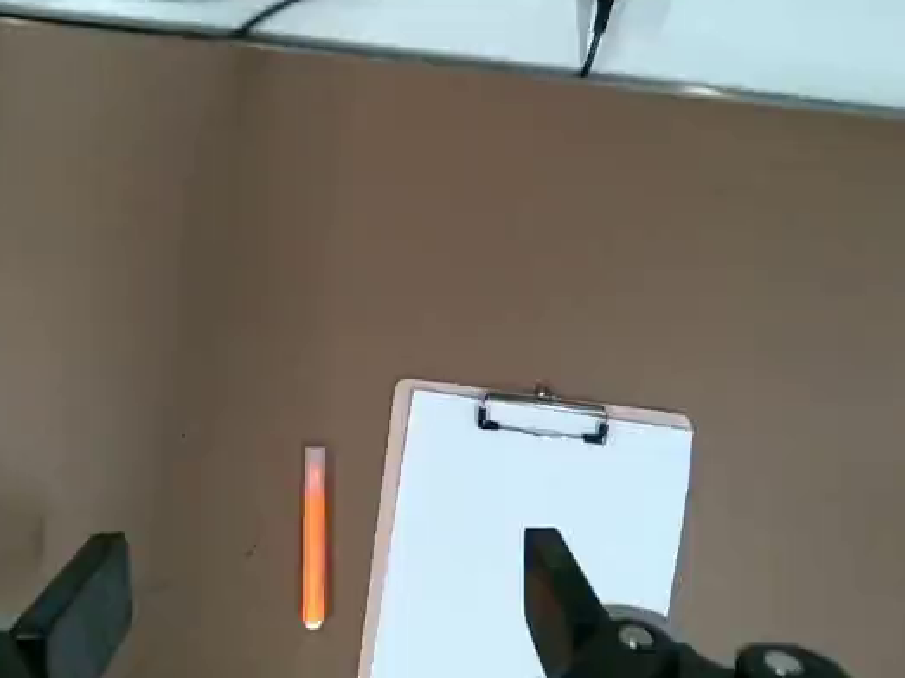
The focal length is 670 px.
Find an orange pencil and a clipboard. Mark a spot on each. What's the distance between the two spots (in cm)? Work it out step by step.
Orange pencil: pixel (315, 538), depth ~ 49.8 cm
Clipboard: pixel (473, 452), depth ~ 50.1 cm
Gap in the image plane ~ 13.4 cm
Depth gap = 50.1 - 49.8 = 0.3 cm
Total distance = sqrt(gap in the image plane**2 + depth gap**2) = sqrt(13.4**2 + 0.3**2) = 13.4 cm
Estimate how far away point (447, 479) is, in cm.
50.0
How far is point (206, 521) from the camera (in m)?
0.504
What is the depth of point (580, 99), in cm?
51.1
